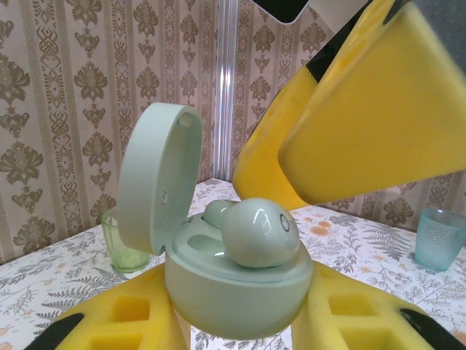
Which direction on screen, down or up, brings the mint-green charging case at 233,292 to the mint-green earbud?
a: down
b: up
b
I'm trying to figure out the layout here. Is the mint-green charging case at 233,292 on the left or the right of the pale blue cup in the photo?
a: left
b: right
a
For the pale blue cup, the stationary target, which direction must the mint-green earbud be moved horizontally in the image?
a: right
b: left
a
